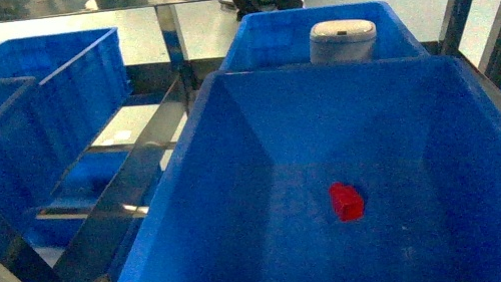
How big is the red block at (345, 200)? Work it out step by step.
True size ≈ 4.6 cm
Edge pixels: (332, 204), (363, 196)
Apparent size = √((363 − 332)² + (204 − 196)²) = 32 px
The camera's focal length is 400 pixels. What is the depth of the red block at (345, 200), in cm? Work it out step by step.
Depth = focal length × true size ÷ apparent size = 400 × 4.6 ÷ 32 = 57.5 cm
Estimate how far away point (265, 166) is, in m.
0.698
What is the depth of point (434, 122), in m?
0.605
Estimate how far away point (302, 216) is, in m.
0.600
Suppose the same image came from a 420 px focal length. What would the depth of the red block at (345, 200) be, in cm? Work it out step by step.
Depth = focal length × true size ÷ apparent size = 420 × 4.6 ÷ 32 = 60.4 cm
